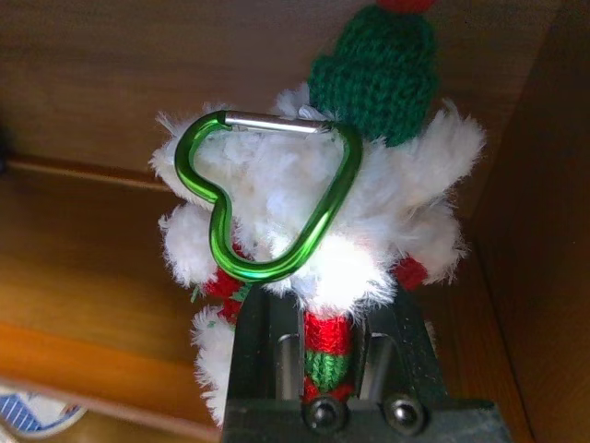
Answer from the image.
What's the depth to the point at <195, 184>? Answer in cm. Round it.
8 centimeters
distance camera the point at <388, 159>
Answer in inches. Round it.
3 inches
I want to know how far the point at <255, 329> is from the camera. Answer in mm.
73 millimeters
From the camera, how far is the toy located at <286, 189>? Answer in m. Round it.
0.08 meters
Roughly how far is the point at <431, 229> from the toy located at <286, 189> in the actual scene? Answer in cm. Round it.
4 centimeters
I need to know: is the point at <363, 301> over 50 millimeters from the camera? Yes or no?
yes
